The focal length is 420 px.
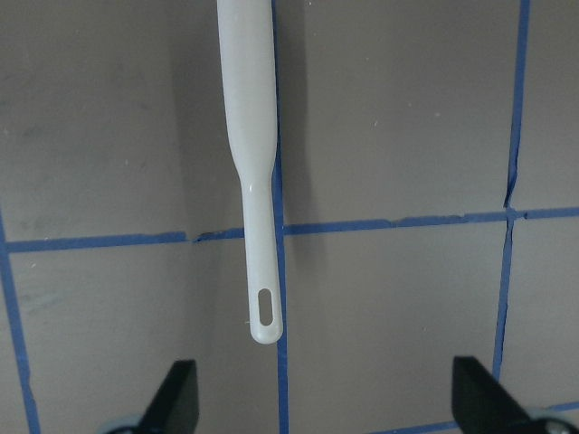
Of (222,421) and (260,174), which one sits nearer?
(260,174)

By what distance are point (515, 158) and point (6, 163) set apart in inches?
18.07

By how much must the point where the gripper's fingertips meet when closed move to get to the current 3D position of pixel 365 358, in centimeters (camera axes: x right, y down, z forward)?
(6.2, 9.0, 27.5)

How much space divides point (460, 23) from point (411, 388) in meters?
0.37

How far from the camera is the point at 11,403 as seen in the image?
38.6 centimetres

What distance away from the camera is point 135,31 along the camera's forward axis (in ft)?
1.10

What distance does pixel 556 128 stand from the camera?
41.1 centimetres

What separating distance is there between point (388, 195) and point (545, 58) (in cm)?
19.6

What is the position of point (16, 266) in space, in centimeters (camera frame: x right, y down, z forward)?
(-24.1, 4.5, 36.0)

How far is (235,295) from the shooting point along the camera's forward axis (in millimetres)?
399

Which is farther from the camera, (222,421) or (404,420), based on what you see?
(404,420)

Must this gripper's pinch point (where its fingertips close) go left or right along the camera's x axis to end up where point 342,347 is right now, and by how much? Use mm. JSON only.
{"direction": "right", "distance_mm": 38}

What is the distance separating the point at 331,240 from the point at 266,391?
170 millimetres

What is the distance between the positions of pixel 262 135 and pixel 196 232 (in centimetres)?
11.9

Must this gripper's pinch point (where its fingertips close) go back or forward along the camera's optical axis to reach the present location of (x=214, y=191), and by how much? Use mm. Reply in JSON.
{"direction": "forward", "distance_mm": 214}

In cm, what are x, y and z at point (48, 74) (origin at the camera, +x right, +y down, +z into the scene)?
(-19.7, -11.2, 33.2)

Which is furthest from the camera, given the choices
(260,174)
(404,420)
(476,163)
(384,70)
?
(404,420)

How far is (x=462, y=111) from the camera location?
0.39 m

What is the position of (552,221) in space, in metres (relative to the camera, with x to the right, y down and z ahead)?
(0.267, 0.007, 0.433)

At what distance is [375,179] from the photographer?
0.39 meters

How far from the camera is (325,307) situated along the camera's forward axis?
41.5cm

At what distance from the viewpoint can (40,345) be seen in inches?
14.92

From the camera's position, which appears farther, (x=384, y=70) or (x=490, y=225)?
(x=490, y=225)

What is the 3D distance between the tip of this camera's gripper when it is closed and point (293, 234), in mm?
238

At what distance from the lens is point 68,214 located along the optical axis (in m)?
0.36

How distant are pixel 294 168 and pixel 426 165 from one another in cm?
12.7

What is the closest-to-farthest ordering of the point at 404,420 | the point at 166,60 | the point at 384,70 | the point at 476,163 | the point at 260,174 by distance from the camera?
the point at 260,174, the point at 166,60, the point at 384,70, the point at 476,163, the point at 404,420
